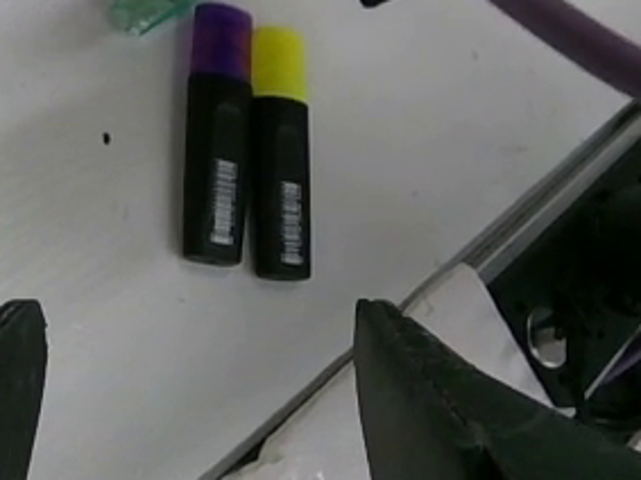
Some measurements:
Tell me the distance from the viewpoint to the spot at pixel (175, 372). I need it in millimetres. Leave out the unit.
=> 318
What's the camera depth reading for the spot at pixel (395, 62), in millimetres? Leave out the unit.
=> 430
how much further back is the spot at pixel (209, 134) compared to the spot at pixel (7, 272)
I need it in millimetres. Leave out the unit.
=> 48
